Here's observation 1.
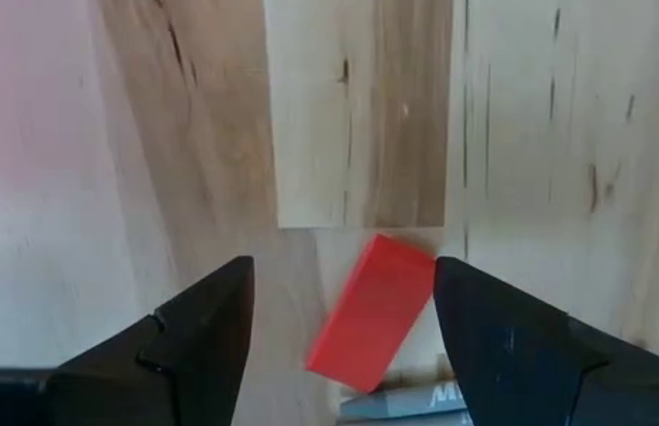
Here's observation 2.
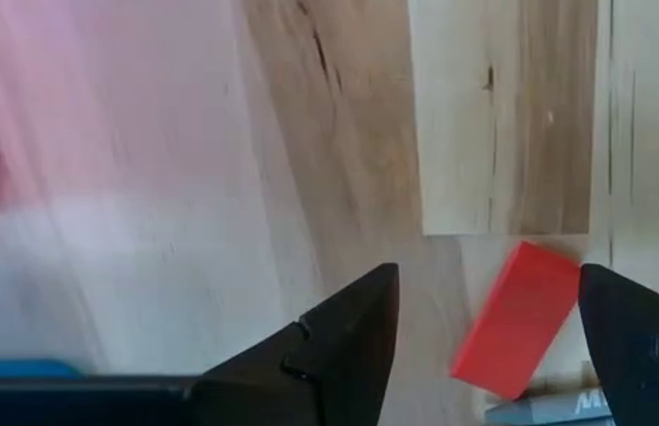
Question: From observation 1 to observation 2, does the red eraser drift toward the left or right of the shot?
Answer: Right

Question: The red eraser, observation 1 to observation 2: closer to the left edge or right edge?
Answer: Right edge

